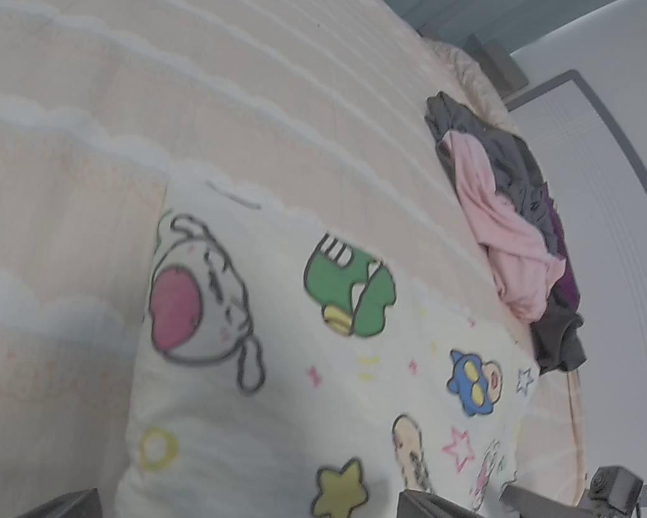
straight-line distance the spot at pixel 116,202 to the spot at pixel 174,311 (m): 0.055
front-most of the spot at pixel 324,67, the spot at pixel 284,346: spot at pixel 284,346
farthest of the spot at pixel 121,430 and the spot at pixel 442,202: spot at pixel 442,202
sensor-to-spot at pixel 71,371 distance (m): 0.071
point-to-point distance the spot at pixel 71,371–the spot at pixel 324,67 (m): 0.315
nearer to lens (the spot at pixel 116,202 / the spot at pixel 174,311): spot at pixel 174,311
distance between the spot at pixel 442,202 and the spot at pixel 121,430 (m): 0.364
